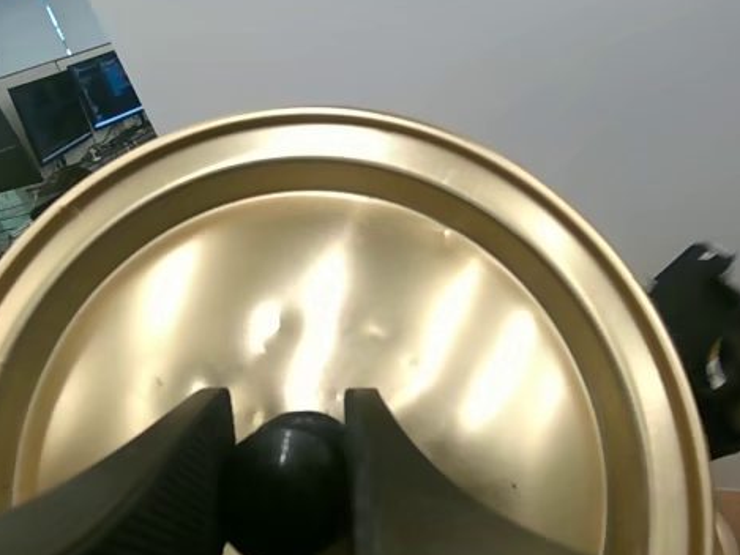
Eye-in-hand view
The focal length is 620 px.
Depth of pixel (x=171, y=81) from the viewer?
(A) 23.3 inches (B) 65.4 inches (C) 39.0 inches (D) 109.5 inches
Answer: (A)
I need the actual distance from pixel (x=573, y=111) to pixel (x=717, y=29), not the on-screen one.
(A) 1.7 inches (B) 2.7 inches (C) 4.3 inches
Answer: (C)
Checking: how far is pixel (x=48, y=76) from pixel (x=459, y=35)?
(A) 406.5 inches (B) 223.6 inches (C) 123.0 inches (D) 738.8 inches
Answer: (C)
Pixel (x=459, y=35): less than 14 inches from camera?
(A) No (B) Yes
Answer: (A)
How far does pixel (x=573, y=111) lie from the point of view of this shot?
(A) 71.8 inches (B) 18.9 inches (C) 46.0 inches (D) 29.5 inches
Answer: (B)
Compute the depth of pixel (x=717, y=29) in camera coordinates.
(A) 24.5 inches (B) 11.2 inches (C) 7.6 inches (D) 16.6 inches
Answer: (D)
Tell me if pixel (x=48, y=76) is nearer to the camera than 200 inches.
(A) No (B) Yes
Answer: (B)
